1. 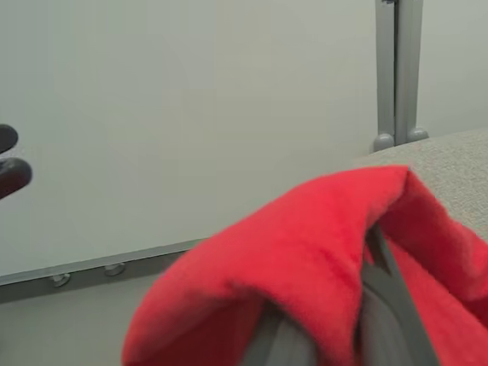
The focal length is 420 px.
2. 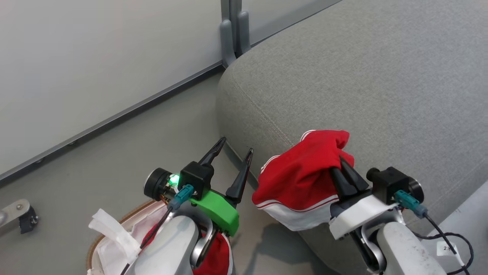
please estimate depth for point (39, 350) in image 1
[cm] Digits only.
78.2
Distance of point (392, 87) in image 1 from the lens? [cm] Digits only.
69.7
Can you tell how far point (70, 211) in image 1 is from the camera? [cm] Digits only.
79.2
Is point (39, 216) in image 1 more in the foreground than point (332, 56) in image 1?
No.
